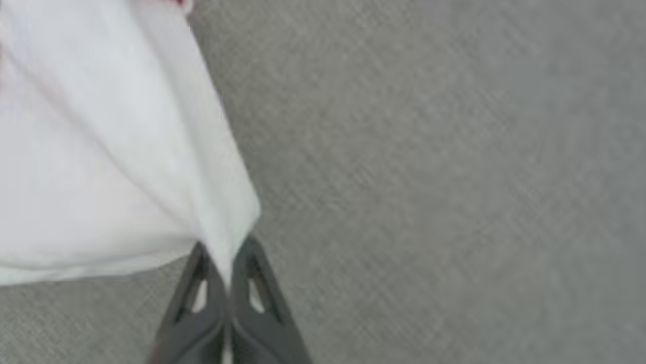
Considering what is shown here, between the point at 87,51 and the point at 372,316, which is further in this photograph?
the point at 372,316

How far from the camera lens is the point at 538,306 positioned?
231 millimetres

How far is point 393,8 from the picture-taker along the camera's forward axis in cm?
21.3

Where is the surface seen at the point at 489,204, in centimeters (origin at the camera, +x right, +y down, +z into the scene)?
(6.9, 1.0, 22.4)

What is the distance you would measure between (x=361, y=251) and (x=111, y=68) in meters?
0.13

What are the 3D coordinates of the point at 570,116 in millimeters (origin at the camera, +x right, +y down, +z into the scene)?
(109, -29, 244)

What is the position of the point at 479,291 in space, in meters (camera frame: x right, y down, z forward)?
(0.065, 0.047, 0.220)

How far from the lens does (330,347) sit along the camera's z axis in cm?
19.5

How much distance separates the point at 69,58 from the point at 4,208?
62 millimetres

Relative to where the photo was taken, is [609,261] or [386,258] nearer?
[386,258]

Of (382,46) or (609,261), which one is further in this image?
(609,261)

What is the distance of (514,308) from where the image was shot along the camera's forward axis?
0.742ft

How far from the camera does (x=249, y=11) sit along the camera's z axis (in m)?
0.19

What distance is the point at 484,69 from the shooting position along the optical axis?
0.23 metres

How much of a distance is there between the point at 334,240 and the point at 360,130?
0.04m

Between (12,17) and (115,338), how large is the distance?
11.6cm

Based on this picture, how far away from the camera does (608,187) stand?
250 mm

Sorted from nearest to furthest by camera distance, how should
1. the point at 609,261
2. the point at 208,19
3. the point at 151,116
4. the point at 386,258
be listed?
the point at 151,116
the point at 208,19
the point at 386,258
the point at 609,261

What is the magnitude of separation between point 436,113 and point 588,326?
0.12 metres

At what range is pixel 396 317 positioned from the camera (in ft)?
0.68

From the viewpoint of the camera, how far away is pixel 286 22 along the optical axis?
195 mm

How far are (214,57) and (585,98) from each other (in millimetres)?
172

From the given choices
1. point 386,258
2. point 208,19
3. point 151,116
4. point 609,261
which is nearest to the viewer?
point 151,116
